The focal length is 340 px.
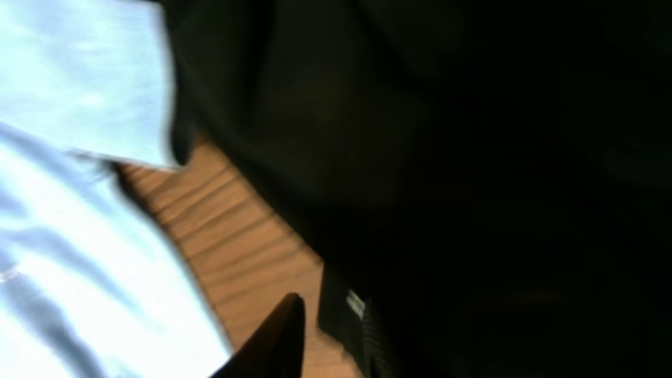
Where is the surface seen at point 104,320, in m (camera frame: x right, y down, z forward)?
(-0.150, 0.088, 0.222)

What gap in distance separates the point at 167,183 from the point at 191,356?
12.0 centimetres

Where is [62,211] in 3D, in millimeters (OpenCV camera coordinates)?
(-151, 13, 188)

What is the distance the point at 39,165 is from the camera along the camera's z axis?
0.177 meters

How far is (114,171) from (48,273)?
0.111 metres

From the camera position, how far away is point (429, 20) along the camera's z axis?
100 millimetres

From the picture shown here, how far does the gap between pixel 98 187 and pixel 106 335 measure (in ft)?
0.392

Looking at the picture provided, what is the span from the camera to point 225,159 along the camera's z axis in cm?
14.5

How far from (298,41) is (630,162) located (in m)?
0.108

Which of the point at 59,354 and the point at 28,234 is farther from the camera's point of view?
the point at 59,354

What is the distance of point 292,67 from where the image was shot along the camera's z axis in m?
0.104

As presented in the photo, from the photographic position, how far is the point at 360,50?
0.103m

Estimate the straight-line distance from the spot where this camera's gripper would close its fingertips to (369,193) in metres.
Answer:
0.043

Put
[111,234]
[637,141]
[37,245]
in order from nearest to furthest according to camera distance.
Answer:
[637,141] < [111,234] < [37,245]

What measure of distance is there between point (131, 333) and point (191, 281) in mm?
78

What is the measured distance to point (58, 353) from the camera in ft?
0.842

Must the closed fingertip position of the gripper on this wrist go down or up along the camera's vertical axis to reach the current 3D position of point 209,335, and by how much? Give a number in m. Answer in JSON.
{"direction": "down", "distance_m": 0.052}

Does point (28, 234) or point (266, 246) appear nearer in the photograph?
point (266, 246)

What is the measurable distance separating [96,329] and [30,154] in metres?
0.125

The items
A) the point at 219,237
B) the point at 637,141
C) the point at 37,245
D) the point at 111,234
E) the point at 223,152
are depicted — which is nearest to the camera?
the point at 637,141

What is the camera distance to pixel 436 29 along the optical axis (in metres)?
0.101

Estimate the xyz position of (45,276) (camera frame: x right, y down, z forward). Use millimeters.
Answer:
(-186, 58, 219)

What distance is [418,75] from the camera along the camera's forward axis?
0.108 metres

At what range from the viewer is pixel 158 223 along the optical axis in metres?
0.172

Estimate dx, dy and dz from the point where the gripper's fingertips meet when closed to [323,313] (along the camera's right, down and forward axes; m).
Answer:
(-0.004, 0.026, 0.070)

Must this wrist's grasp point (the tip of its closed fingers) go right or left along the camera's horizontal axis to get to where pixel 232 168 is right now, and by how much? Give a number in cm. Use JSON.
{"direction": "left", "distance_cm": 4.3}

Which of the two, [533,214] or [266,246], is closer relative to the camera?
[533,214]
